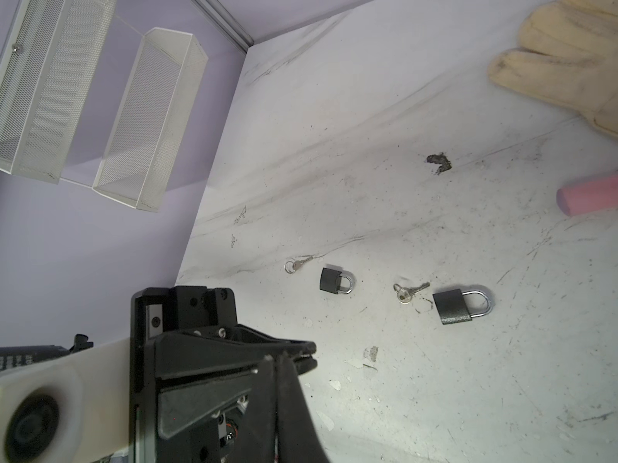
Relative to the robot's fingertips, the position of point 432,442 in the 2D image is lower.
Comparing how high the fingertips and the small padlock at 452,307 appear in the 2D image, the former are lower.
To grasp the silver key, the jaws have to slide right.
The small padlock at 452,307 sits 273 mm from the gripper's fingertips.
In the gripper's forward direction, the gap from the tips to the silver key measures 188 mm.
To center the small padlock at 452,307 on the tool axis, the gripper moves 197 mm right and 116 mm down.
